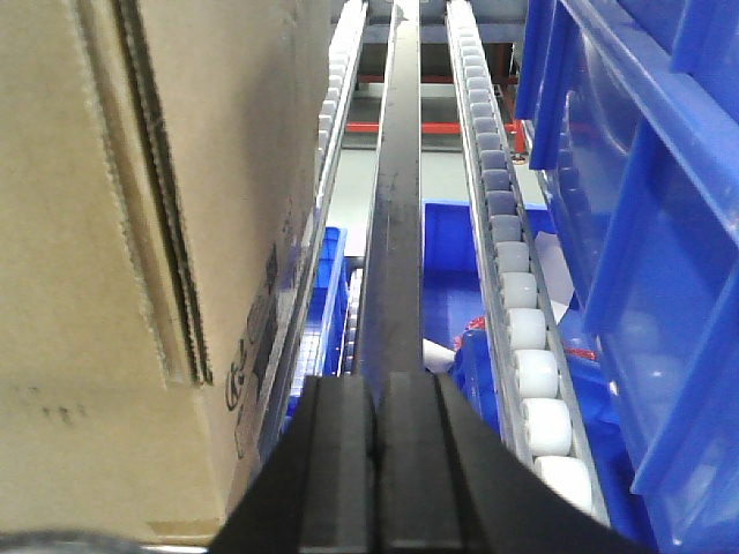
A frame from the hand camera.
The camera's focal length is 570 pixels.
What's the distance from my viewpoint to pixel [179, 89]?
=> Roughly 15 cm.
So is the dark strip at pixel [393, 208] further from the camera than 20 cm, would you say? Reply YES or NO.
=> YES.
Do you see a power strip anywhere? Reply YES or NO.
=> NO.
